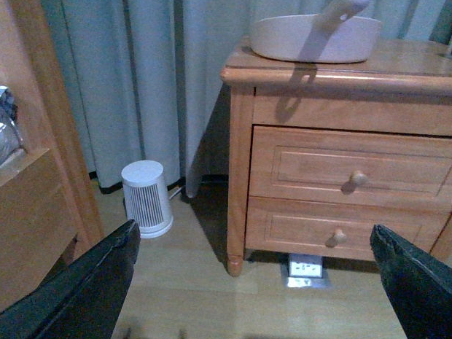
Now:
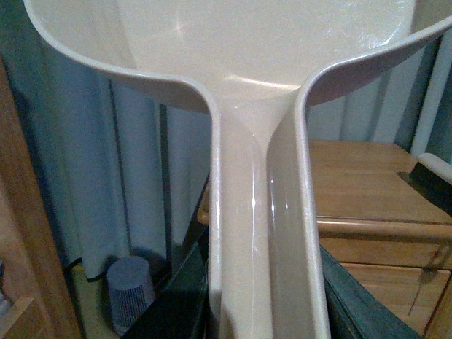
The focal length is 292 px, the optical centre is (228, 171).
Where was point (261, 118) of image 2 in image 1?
out of view
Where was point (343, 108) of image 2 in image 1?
hidden
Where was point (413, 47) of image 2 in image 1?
out of view
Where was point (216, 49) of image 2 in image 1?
out of view
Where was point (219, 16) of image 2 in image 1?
out of view
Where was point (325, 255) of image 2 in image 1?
on the gripper
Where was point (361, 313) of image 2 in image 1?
on the gripper
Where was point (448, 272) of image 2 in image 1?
out of view
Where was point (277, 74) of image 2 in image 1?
out of view
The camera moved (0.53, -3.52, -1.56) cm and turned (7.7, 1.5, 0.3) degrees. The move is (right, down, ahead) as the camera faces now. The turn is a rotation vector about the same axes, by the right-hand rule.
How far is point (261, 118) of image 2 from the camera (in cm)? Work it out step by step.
Match in image 1: out of view, so can't triangulate
Depth ≈ 10.8 cm
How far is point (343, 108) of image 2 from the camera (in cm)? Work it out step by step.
Match in image 1: hidden, so can't triangulate
Depth ≈ 83.3 cm
